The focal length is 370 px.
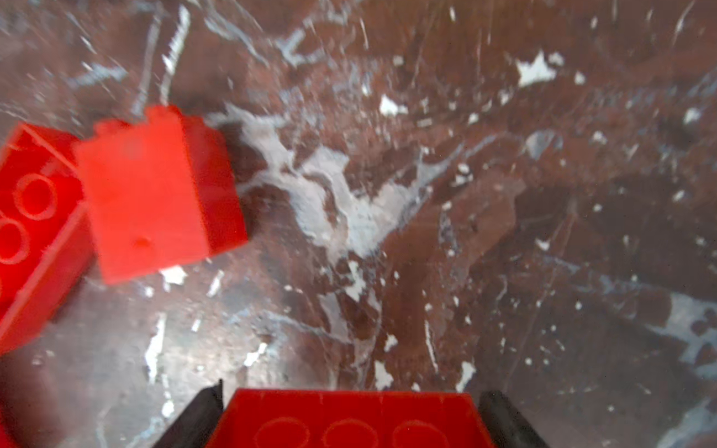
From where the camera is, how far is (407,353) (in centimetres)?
13.3

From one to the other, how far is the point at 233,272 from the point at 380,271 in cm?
5.2

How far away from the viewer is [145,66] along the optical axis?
129 millimetres

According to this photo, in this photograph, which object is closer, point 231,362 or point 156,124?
point 156,124

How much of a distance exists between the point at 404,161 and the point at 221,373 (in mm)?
95

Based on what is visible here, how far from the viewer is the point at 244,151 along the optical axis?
0.130 meters

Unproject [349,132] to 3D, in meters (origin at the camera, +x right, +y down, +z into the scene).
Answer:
(-0.003, -0.030, 0.128)

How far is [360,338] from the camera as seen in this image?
0.437ft

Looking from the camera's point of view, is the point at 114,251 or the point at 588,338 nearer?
the point at 114,251

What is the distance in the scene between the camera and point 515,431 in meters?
0.080

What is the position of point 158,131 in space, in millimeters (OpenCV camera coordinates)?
(-55, -24, 99)

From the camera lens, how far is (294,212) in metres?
0.131

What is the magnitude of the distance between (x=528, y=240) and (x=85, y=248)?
0.488 feet

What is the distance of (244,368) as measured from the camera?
0.444 ft

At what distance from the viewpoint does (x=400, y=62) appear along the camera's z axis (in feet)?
0.413

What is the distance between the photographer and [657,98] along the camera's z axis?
0.407ft

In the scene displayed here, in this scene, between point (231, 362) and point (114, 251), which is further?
point (231, 362)

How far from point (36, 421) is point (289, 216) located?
0.119 m

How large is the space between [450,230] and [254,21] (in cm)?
9.7

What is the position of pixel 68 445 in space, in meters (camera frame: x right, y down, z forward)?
(-0.107, 0.076, 0.140)

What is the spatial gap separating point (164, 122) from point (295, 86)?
4.7cm
